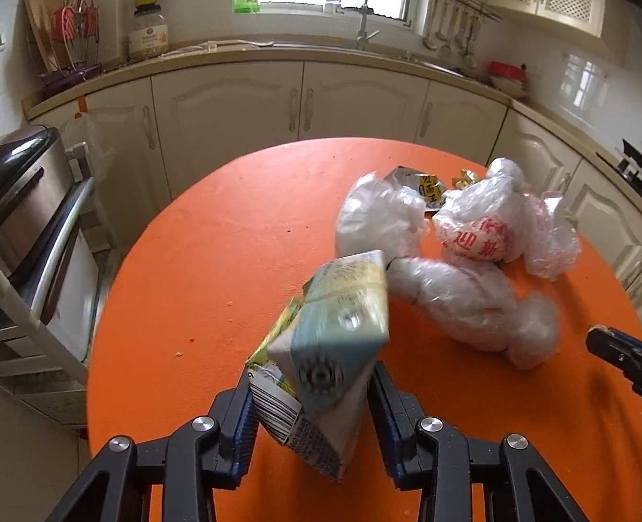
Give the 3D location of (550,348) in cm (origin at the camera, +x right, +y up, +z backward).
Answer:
(14.2, -5.0, -13.7)

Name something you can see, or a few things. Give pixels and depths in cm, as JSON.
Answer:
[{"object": "orange round table", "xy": [200, 264], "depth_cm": 19.4}, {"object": "crushed drink carton", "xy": [331, 341], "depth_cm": 8.1}]

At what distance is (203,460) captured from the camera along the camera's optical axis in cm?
6.3

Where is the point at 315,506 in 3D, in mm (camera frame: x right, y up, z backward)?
(-2, -106, -98)

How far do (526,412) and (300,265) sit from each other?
0.18 meters

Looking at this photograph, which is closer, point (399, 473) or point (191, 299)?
point (399, 473)

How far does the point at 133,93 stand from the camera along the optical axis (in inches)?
23.11

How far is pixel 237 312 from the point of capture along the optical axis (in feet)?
0.56

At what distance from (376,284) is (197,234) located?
167 mm

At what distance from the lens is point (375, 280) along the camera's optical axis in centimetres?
9.9

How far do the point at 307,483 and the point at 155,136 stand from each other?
87.8 centimetres

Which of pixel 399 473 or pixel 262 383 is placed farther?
pixel 262 383

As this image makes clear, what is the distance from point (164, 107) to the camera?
65.2cm

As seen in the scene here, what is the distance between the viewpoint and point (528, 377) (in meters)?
0.15

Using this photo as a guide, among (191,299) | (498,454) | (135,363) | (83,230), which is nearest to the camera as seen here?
(498,454)

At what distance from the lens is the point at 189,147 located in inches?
29.98

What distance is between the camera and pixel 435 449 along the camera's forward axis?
0.07 metres

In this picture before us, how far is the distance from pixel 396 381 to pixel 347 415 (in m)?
0.07
